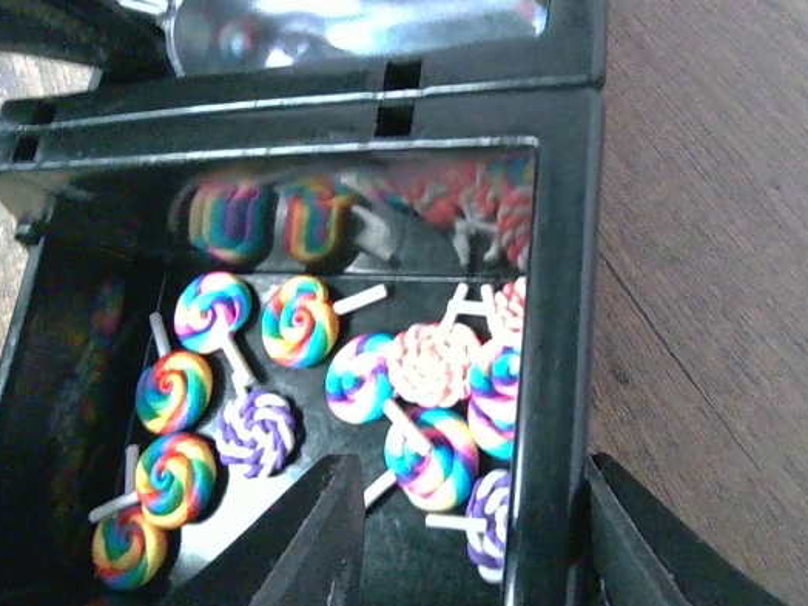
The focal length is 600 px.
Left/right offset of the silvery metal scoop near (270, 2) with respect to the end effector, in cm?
5.7 centimeters to the left to line up with the silvery metal scoop near (270, 2).
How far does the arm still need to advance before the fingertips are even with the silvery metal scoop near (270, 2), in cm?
Approximately 11.9 centimeters.
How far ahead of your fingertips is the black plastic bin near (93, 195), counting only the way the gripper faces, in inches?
3.0 inches or so.
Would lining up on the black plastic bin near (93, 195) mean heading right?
no
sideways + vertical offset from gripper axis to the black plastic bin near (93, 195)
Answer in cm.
To line the gripper up with the black plastic bin near (93, 195) in its own frame, it should move 9.6 centimeters to the left and 2.4 centimeters up.
